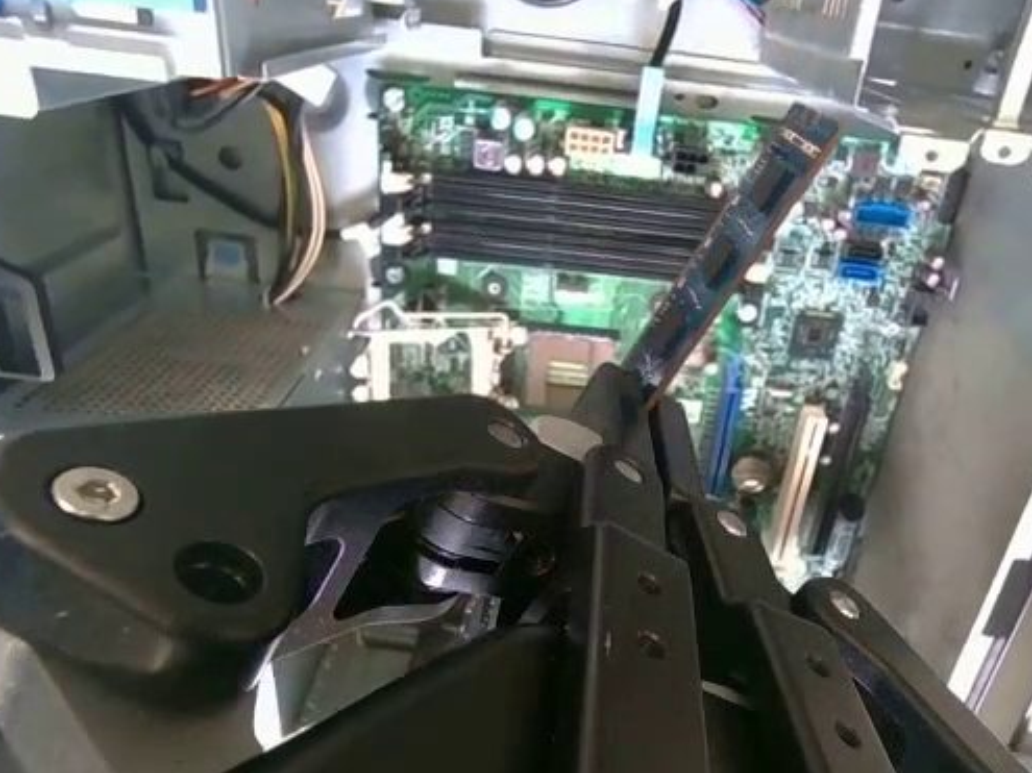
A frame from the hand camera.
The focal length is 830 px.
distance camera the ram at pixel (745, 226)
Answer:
It's 14.5 cm away.
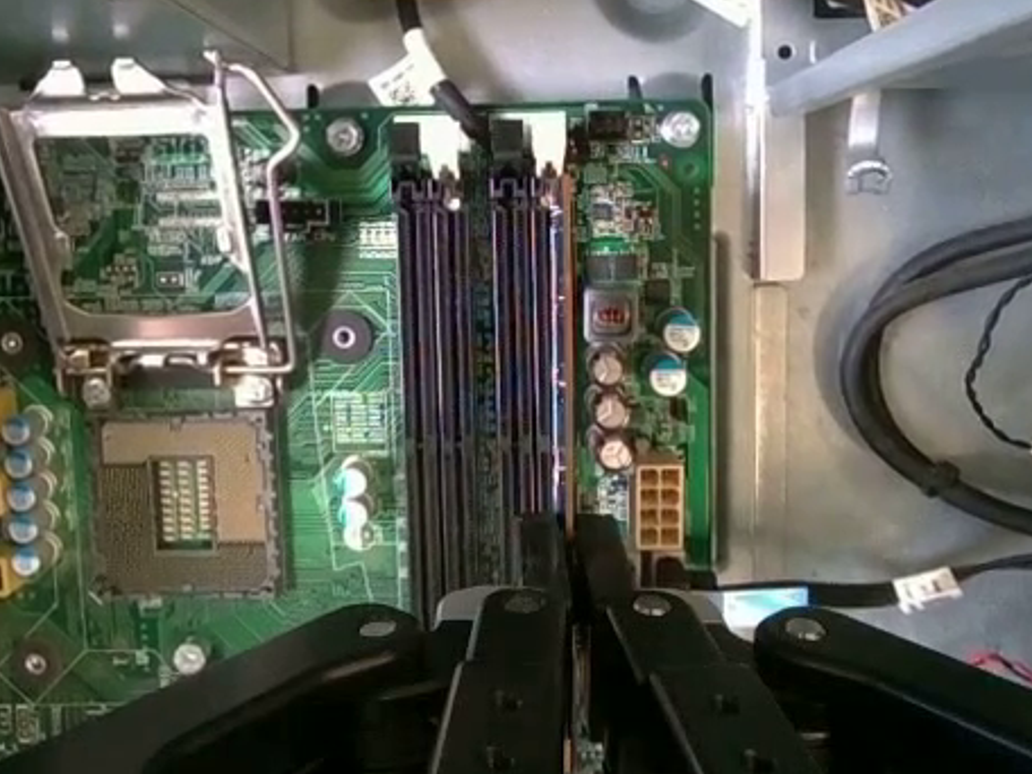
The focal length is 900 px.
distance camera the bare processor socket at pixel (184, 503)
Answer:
It's 20.1 cm away.
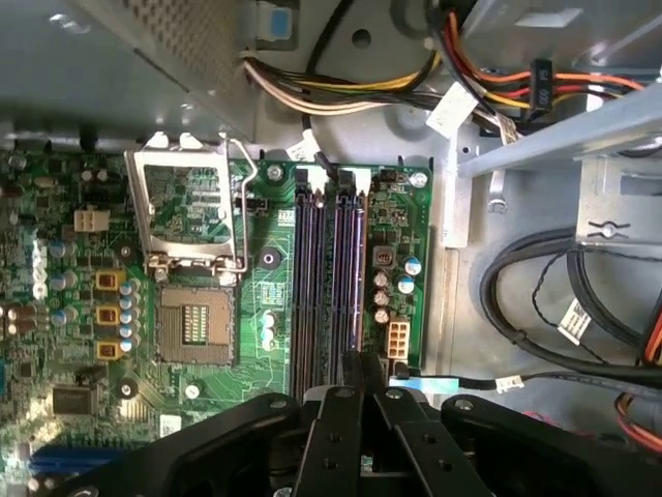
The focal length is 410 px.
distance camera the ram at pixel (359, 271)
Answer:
It's 19.6 cm away.
